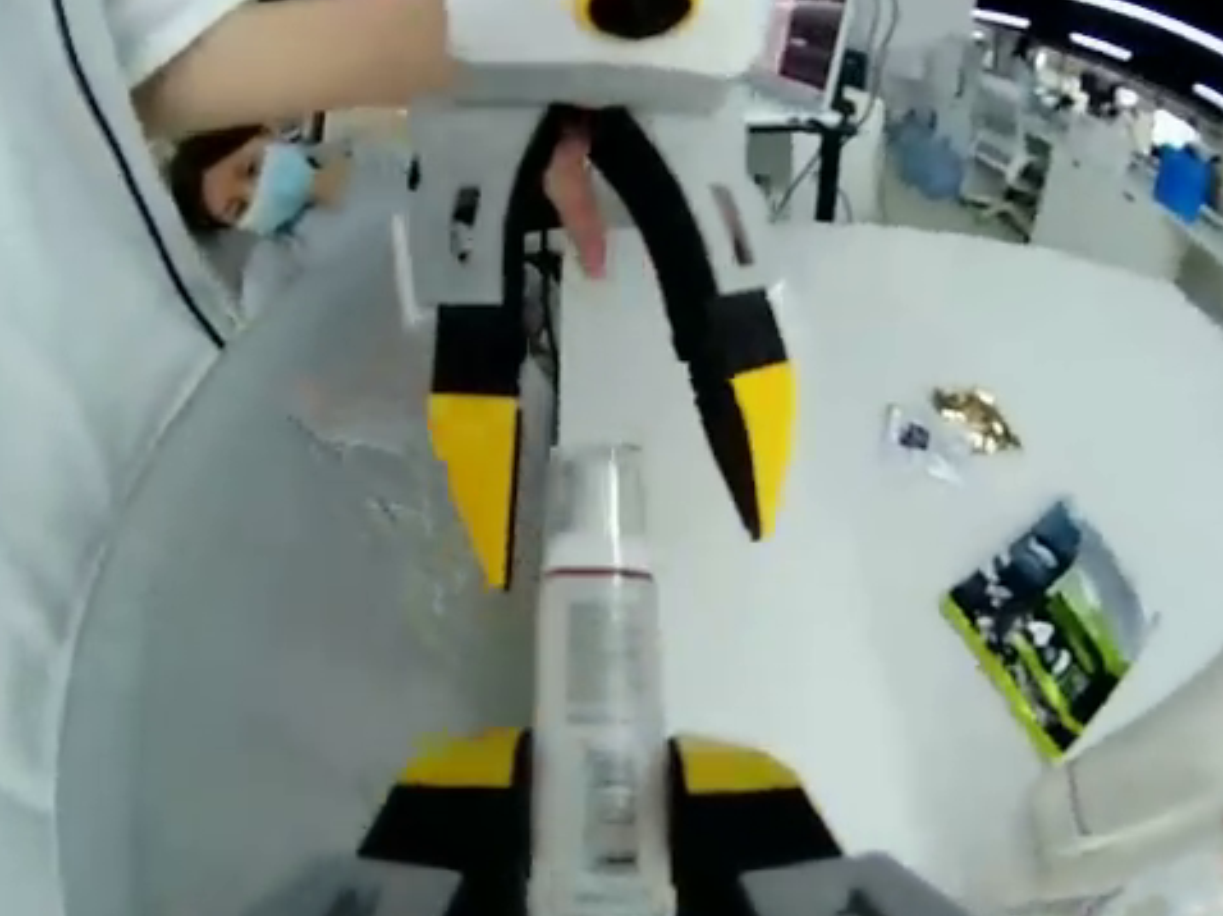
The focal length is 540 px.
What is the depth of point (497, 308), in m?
0.12
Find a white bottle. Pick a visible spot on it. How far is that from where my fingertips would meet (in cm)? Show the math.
Where the fingertips would meet: at (651, 716), depth ≈ 12.8 cm
White bottle: at (607, 630), depth ≈ 11.6 cm
Ahead = object depth − fingertip depth = 11.6 − 12.8 = -1.2 cm
Right of the fingertips ≈ -1.1 cm
Down from the fingertips ≈ -2.6 cm
Straight-line distance = √(ahead² + right² + down²) = √((-1.2)² + (-1.1)² + (-2.6)²) = 3.1 cm
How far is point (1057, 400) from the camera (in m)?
0.33
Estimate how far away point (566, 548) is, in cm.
12.8
